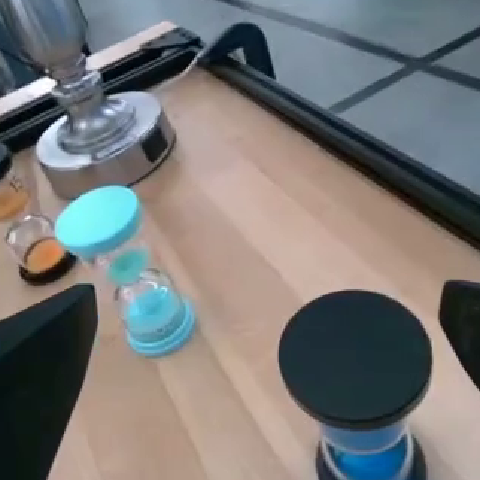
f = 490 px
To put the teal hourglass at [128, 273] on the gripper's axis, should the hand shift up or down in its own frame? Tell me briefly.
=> The gripper should go down.
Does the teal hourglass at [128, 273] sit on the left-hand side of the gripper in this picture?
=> yes
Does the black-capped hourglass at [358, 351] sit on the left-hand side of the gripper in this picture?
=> no
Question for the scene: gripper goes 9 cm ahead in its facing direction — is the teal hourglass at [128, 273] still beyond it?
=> yes
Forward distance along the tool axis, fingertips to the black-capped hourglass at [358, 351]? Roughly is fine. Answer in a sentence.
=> The forward offset of the black-capped hourglass at [358, 351] from the gripper's fingertips along the gripper's axis is 0.03 m.
